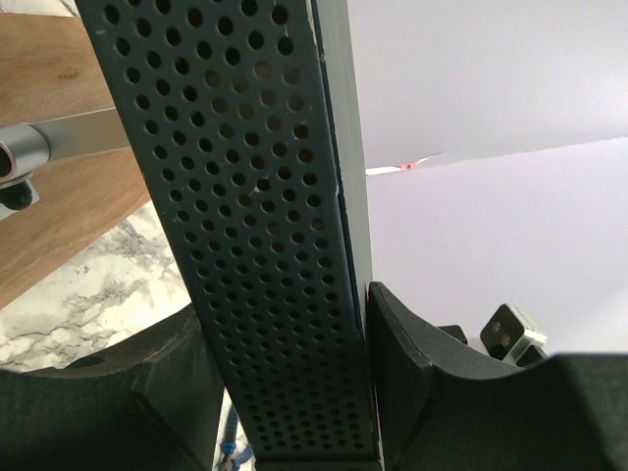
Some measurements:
Q1. Give me the depth of the point at 485,208. Reply in plain English.
A1. 833mm from the camera.

Q2. How much distance separates the camera from the point at 385,126? Reply in plain English.
A2. Its depth is about 772mm.

Q3. What is the depth value of the point at 359,358? Reply in plain English.
A3. Somewhere near 100mm.

